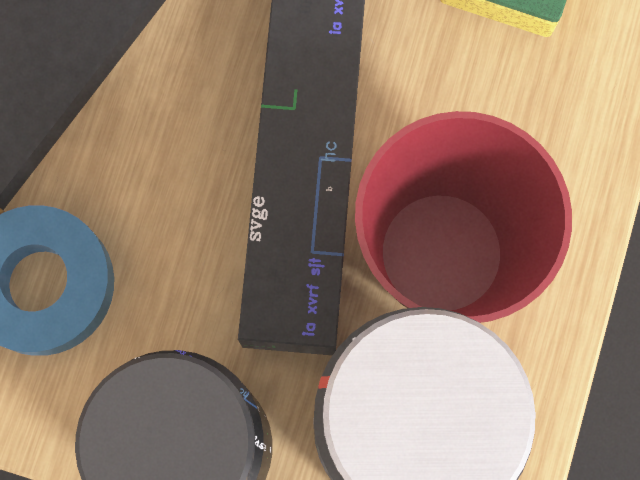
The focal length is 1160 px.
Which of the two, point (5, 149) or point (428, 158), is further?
point (5, 149)

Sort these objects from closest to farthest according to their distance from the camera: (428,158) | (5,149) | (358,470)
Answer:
(358,470) < (428,158) < (5,149)

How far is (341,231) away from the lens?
20.99 inches

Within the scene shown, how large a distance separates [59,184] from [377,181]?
171 millimetres

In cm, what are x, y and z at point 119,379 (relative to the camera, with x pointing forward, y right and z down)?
(43.4, -7.5, 5.2)

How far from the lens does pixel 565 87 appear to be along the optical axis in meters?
0.587

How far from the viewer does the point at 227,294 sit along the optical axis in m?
0.566

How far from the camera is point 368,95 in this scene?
586 millimetres

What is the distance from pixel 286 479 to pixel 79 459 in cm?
14.5

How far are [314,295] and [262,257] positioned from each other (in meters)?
0.029

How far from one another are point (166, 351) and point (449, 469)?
0.405ft

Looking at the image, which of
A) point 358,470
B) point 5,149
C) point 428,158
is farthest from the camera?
point 5,149

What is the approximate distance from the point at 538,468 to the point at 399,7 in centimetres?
24.0

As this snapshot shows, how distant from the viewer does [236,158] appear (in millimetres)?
579

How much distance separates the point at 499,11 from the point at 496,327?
0.157m

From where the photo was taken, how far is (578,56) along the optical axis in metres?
0.590

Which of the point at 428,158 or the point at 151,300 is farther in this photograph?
the point at 151,300

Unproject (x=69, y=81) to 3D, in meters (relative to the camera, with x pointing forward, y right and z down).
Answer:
(0.568, -0.122, -0.077)

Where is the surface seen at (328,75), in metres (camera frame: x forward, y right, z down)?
(0.547, 0.004, -0.077)

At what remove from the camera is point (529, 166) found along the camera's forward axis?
502 millimetres

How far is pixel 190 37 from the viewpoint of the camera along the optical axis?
1.940 ft

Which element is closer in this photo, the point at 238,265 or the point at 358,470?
the point at 358,470

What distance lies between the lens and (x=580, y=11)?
1.952 ft
